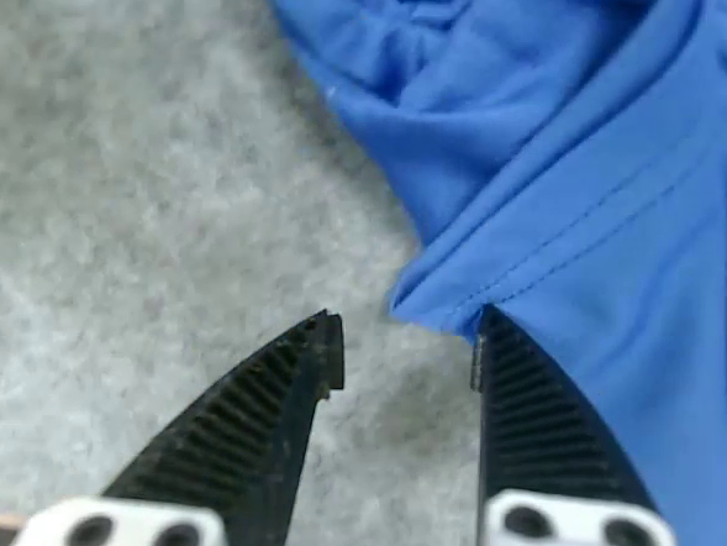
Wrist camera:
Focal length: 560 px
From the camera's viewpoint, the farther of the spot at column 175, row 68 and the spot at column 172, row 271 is the spot at column 172, row 271.
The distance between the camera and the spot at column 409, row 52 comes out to 10.4 cm.
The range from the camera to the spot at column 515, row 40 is 10.4 cm.
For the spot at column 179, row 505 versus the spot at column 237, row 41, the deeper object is the spot at column 237, row 41.
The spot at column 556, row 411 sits 9.5 cm from the camera.
